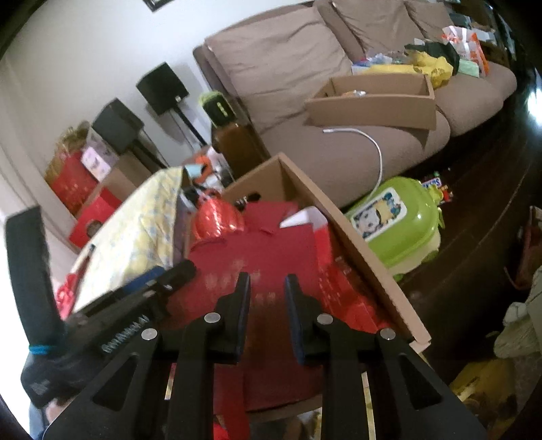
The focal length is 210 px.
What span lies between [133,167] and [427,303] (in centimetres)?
128.5

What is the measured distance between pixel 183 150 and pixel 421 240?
1.206 m

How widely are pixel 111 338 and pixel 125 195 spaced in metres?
0.885

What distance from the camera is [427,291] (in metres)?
0.493

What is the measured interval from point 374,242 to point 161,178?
1.579 ft

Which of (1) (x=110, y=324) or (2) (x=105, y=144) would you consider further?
(2) (x=105, y=144)

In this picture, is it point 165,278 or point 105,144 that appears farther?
point 105,144

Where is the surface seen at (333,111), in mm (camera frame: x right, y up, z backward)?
(186, 313, -495)

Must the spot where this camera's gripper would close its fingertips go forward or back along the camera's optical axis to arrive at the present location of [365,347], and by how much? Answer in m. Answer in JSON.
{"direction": "back", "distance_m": 0.066}

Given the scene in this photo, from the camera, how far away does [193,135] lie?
1.059 metres

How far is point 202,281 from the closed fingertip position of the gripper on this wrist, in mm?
68

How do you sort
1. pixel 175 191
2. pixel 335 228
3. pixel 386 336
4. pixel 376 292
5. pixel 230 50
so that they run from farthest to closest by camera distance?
pixel 230 50 > pixel 175 191 > pixel 335 228 > pixel 376 292 > pixel 386 336

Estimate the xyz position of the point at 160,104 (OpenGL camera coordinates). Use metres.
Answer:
(-0.489, 0.560, -0.759)

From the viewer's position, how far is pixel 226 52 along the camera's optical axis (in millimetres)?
620

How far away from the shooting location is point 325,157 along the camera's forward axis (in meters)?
0.482

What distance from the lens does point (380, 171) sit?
43.8 centimetres

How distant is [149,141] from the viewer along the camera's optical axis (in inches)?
38.71

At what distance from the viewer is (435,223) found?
34.1 cm

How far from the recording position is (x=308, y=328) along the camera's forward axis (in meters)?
0.076

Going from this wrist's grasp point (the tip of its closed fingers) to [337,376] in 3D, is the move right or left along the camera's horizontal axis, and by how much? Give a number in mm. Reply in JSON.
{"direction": "right", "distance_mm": 21}

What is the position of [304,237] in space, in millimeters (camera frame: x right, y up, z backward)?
(36, -12, -195)

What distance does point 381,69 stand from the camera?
47.3cm

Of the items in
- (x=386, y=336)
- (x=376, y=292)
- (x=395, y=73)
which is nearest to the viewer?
(x=386, y=336)

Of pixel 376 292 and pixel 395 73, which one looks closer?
pixel 376 292

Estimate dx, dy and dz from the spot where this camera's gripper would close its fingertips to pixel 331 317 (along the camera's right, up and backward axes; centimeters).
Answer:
(2.6, -0.2, 5.1)

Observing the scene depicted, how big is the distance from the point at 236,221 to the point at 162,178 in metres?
0.196

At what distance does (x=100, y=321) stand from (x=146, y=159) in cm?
116.3
